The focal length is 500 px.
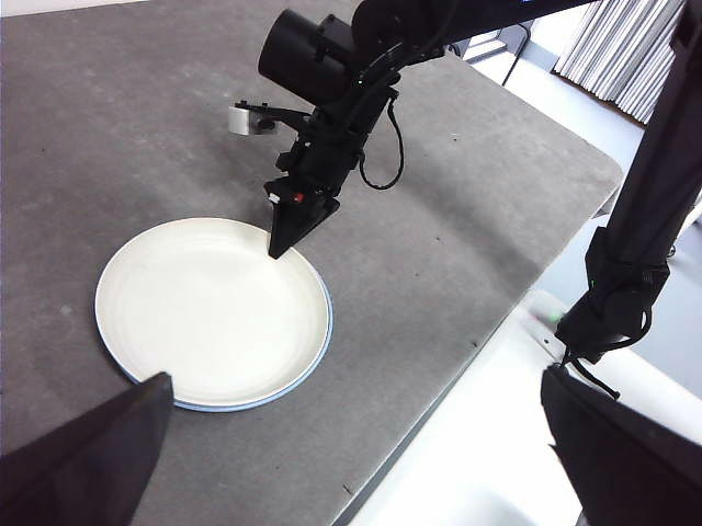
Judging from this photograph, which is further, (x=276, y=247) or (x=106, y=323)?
(x=276, y=247)

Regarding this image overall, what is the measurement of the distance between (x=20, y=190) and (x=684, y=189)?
0.641m

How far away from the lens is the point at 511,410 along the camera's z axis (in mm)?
509

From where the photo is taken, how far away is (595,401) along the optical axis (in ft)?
0.330

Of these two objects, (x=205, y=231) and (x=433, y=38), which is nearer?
(x=433, y=38)

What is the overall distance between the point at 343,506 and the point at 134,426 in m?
0.340

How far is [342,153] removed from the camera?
0.466m

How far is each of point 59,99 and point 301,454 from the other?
20.78 inches

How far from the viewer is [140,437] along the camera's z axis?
10.6cm

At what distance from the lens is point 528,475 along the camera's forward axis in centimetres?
46.6

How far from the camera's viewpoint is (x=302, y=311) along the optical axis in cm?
50.2

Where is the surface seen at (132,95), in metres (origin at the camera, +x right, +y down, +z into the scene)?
(-0.302, -0.223, 0.666)

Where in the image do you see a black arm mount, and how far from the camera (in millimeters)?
(637,252), 491 millimeters

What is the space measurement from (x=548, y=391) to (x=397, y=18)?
347 mm

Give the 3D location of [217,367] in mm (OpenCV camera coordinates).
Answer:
(-126, 93, 445)

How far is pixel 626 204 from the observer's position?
476 millimetres

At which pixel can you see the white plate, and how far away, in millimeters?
(208,312), 477 millimeters

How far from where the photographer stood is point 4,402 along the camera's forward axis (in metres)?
0.380

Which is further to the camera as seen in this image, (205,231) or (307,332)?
(205,231)
